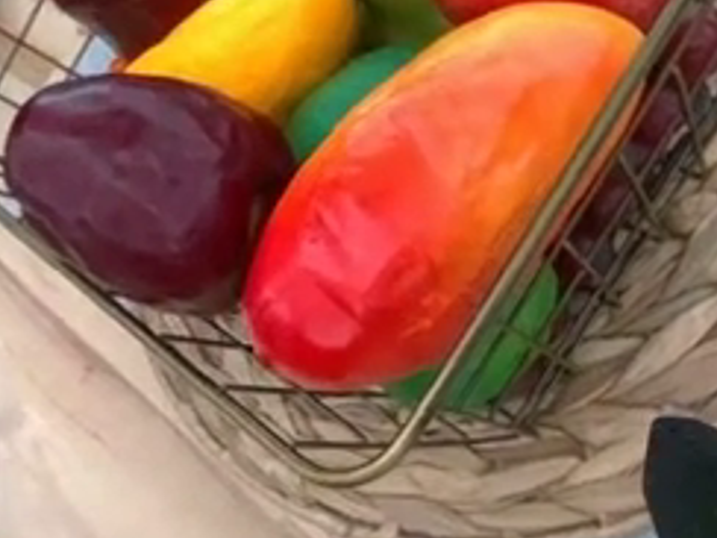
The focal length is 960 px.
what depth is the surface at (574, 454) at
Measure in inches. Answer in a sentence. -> The surface at (574, 454) has a depth from the camera of 12.9 inches.
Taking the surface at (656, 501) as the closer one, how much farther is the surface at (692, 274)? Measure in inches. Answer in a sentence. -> How much farther the surface at (692, 274) is than the surface at (656, 501) from the camera: 8.5 inches.
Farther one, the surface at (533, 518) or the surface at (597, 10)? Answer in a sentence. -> Comparing the surface at (533, 518) with the surface at (597, 10), the object at greater depth is the surface at (533, 518).
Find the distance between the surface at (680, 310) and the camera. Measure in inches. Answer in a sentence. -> The range from the camera to the surface at (680, 310) is 12.8 inches.
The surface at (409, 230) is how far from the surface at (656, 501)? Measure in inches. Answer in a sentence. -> From the surface at (656, 501) to the surface at (409, 230) it is 4.7 inches.
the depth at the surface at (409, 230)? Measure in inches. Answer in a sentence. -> The surface at (409, 230) appears at a camera distance of 8.8 inches.
